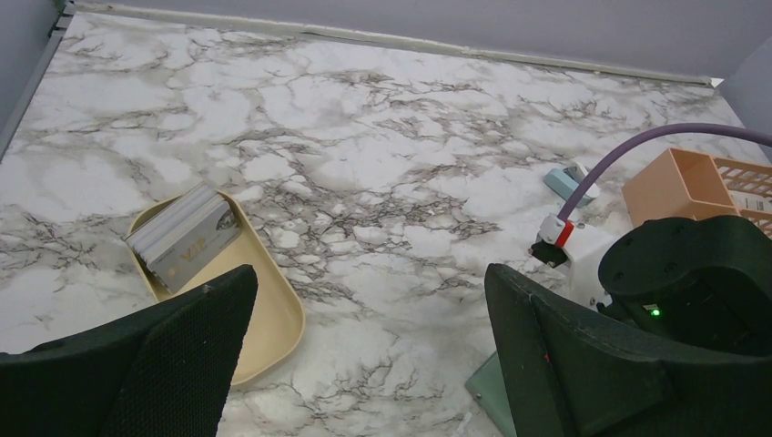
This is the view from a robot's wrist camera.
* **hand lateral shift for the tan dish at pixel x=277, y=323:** 10 centimetres to the left
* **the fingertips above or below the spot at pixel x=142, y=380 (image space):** above
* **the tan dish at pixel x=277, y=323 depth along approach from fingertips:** 9 centimetres
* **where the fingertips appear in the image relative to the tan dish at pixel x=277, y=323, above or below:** above
